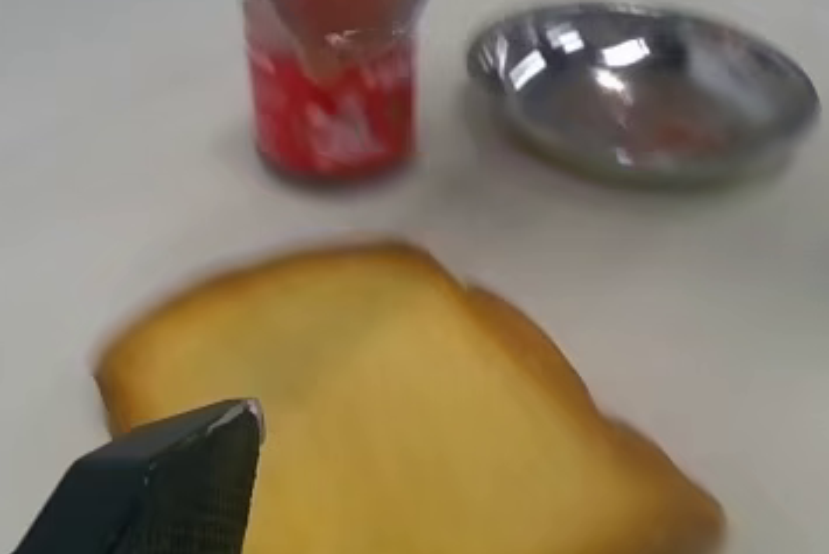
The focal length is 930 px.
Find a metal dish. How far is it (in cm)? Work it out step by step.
Pixel: (645, 89)
Endpoints: (472, 81), (818, 112)
Size in the image = sqrt((818 - 472)^2 + (112 - 81)^2) = 347 px
Physical size: about 13.7 cm
Depth = focal length * physical size / size in the image = 930 * 13.7 / 347 = 36.7 cm
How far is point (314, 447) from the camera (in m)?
0.218
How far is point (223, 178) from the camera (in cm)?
33.1
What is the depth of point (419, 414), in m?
0.229
